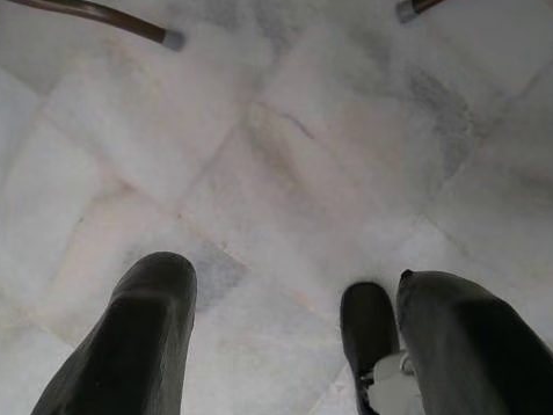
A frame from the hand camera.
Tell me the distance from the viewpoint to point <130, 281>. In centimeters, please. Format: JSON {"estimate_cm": 8.3}
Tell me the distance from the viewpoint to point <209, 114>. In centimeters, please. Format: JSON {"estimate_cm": 69.1}
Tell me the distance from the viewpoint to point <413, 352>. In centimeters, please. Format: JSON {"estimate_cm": 9.5}
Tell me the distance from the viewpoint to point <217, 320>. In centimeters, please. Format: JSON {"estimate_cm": 66.0}
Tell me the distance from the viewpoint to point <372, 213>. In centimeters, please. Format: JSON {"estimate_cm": 65.3}
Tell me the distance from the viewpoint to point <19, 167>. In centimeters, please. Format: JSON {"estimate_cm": 71.8}
